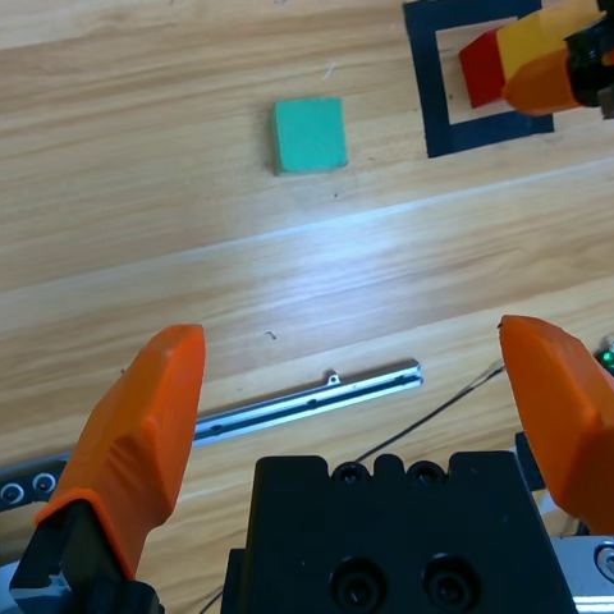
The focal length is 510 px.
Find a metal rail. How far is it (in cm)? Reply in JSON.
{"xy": [307, 398], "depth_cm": 36.0}
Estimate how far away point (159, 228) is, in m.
0.330
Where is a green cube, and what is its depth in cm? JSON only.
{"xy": [307, 134], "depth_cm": 29.8}
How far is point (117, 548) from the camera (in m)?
0.085
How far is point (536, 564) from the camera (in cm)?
6.1
